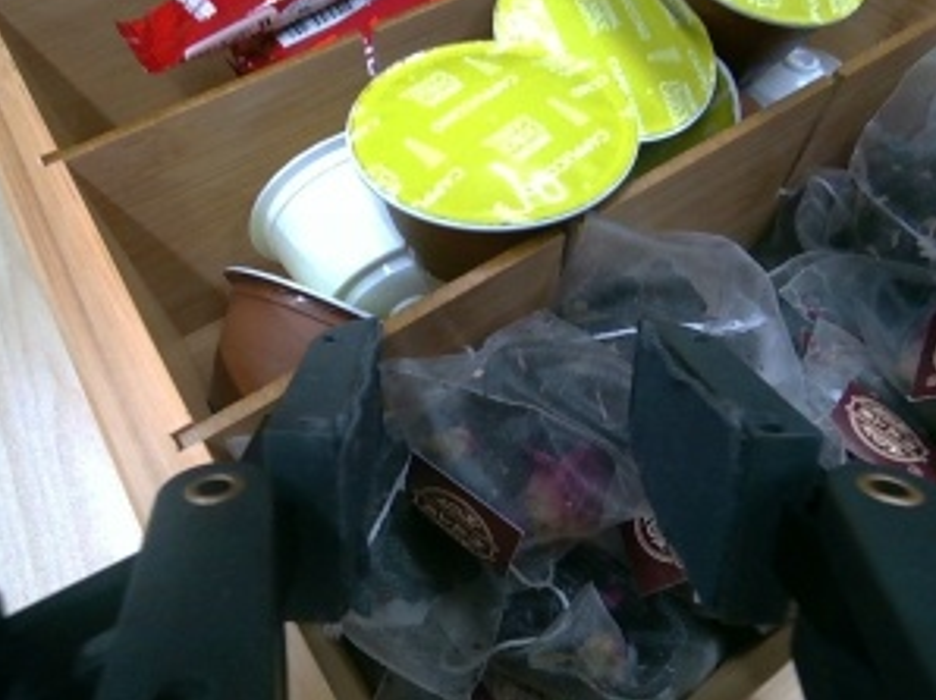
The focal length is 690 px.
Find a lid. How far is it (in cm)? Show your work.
Location: (491, 133)
Opposite edges: (350, 136), (636, 136)
Span in pixels = 636 - 350 = 286 px
True span ~ 5.1 cm
Distance = focal length * true span / span in pixels = 690 * 5.1 / 286 = 12.3 cm
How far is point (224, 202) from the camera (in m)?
0.16
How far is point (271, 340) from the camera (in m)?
0.13
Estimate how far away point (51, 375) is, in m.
0.19
